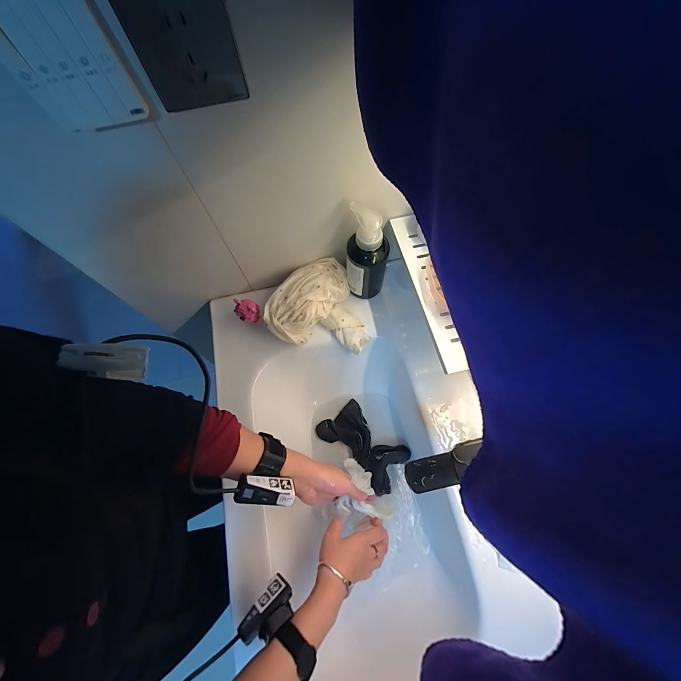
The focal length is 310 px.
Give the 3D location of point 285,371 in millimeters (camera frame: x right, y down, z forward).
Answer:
(-107, 60, 598)

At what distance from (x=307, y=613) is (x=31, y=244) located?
0.601 metres

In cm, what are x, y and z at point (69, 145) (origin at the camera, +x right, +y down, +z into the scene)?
(-27.9, -20.1, 31.7)

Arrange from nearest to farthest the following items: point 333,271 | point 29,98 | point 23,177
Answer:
point 29,98 < point 23,177 < point 333,271

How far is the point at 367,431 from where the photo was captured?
62.2cm

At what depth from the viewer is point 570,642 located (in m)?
0.179

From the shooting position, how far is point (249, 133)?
36.5cm

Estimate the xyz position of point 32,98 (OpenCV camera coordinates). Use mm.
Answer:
(-275, -217, 275)

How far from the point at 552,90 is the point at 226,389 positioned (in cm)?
58.8

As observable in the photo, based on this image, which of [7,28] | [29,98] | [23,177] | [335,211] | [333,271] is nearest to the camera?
[7,28]

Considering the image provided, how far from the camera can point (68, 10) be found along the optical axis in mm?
231

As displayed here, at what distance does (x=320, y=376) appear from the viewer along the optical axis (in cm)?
62.3

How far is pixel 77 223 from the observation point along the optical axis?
399mm

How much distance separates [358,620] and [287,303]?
53.3 cm

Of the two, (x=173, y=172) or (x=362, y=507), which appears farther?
(x=362, y=507)

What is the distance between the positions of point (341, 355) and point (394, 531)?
0.338 m

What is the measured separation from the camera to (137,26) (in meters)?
0.325

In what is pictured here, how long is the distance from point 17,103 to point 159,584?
0.510 m

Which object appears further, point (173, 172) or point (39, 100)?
point (173, 172)

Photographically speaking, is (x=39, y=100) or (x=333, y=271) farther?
(x=333, y=271)

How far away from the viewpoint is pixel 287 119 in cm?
36.5

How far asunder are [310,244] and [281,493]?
0.401 metres

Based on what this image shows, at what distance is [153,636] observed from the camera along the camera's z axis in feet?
1.135
